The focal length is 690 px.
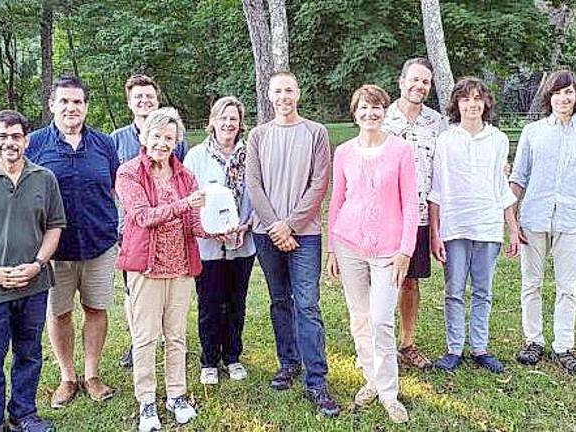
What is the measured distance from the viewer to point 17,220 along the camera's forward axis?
3057 mm

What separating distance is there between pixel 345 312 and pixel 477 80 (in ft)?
6.90

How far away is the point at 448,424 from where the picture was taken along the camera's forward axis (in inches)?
131

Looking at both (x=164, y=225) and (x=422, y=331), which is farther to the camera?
(x=422, y=331)

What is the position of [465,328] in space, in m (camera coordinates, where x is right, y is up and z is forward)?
(1.11, -0.70, 4.28)

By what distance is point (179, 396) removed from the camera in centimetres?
345

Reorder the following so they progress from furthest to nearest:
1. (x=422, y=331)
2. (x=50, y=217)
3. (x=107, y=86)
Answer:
(x=107, y=86) > (x=422, y=331) > (x=50, y=217)

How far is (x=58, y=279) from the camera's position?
3504 millimetres

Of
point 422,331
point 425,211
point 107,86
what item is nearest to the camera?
point 425,211

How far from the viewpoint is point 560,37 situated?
13.8 m

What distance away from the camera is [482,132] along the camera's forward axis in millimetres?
3698

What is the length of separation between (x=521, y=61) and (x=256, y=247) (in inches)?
430

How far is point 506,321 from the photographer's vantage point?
4.82 metres

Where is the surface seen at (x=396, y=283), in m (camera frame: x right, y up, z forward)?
(0.51, -0.32, 3.26)

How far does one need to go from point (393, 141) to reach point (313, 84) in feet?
34.5

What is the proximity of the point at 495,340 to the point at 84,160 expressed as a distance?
9.10ft

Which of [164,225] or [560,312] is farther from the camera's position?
[560,312]

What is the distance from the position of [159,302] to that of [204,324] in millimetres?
550

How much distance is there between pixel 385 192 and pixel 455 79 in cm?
1024

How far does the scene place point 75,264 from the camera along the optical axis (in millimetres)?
3516

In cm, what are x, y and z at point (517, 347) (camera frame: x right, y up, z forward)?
(143, -82, 429)

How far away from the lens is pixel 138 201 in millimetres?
3178
